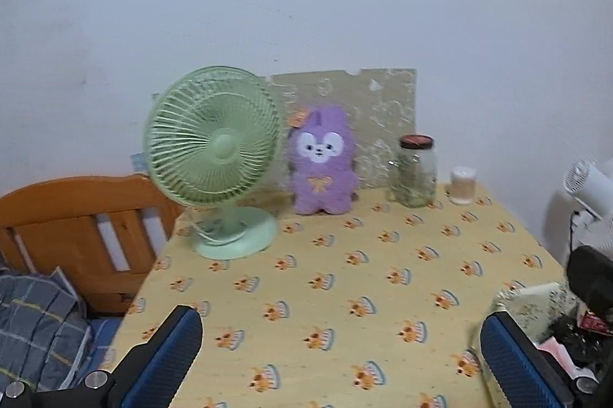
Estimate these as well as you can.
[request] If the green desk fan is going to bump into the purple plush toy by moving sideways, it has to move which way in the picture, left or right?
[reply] Right
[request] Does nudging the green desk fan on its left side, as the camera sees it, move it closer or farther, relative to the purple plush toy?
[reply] Closer
